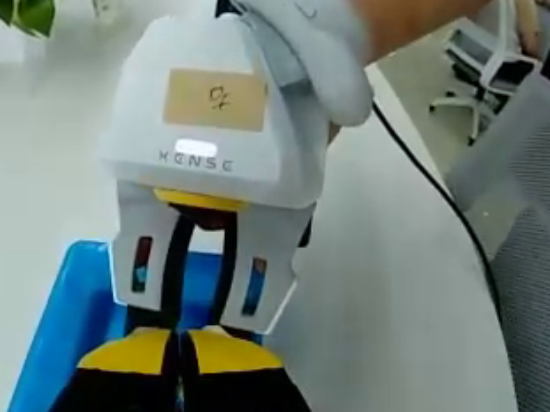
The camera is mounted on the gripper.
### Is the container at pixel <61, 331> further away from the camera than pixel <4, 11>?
Nope

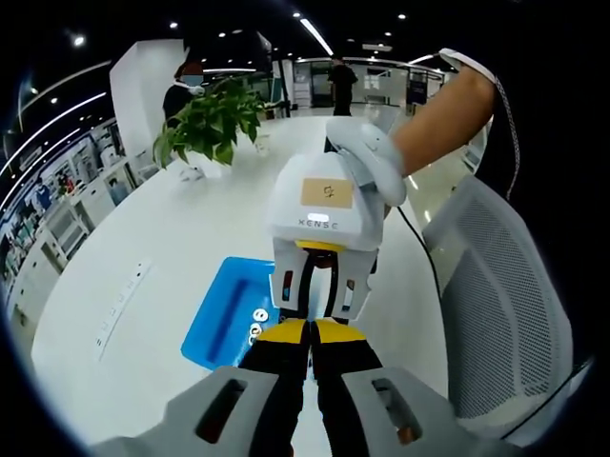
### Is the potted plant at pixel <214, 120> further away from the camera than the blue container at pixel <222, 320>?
Yep

